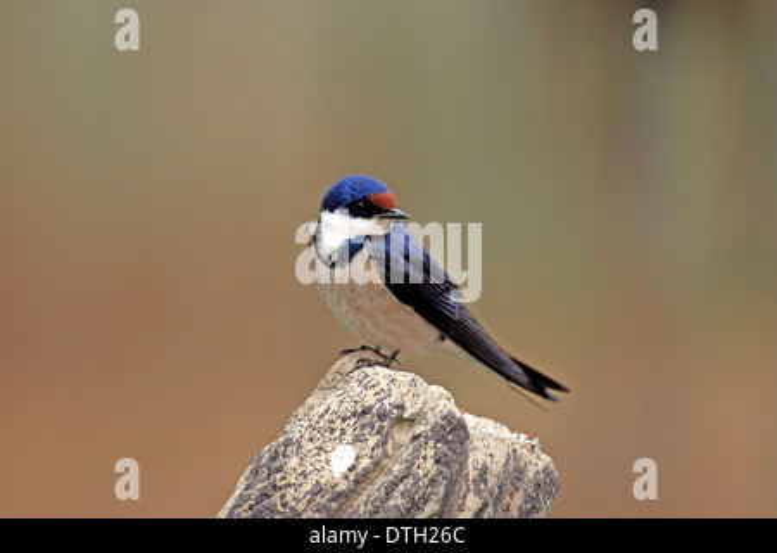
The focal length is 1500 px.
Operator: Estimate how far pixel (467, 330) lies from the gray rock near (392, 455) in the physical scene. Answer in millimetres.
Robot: I'd say 148 millimeters.
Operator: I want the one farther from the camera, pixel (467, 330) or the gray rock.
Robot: It's pixel (467, 330).
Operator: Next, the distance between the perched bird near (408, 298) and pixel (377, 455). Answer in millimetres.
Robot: About 138 millimeters apart.
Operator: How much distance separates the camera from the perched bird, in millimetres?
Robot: That's 780 millimeters.
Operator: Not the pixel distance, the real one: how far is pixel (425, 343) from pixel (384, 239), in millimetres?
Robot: Around 62 millimeters, point to point.
